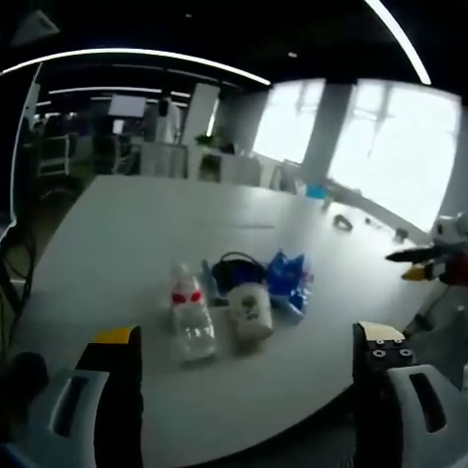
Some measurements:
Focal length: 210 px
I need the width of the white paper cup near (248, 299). 6.3 cm
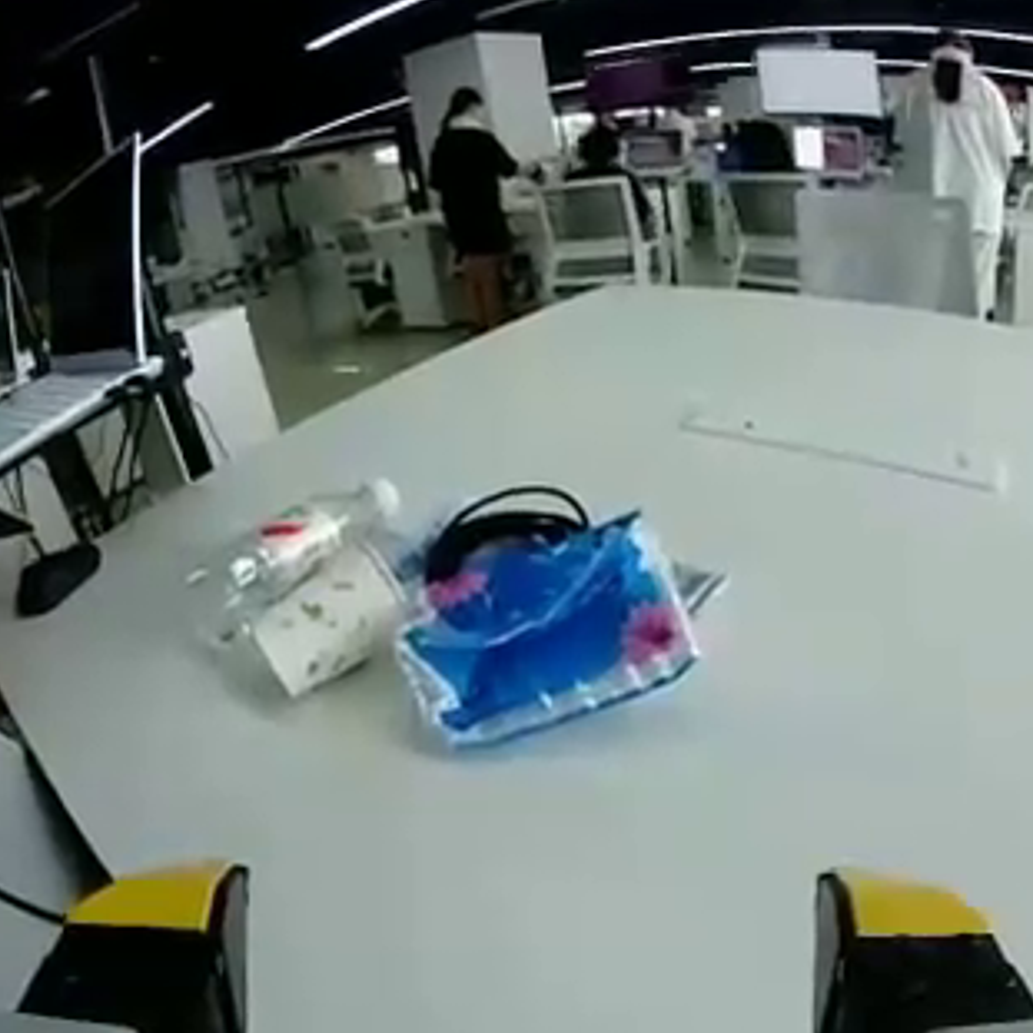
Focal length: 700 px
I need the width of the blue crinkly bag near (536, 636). 14.0 cm
